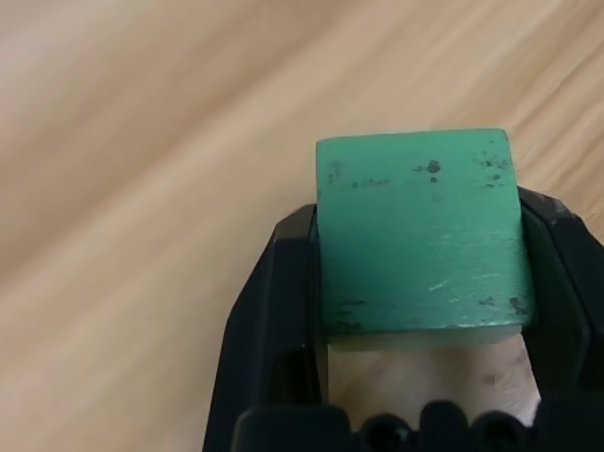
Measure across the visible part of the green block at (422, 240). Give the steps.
Physical span ≈ 4.3 cm
Opposite edges: (415, 131), (429, 330)
Apparent span = √((429 − 415)² + (330 − 131)²) = 199 px
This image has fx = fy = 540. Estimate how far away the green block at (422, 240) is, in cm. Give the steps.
Distance from the camera = focal length × physical span / apparent span = 540 × 4.3 / 199 = 11.7 cm
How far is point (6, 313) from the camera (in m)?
0.172
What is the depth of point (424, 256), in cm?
11.1
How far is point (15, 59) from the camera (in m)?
0.215
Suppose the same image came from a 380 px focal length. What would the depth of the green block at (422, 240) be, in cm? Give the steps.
Distance from the camera = focal length × physical span / apparent span = 380 × 4.3 / 199 = 8.2 cm
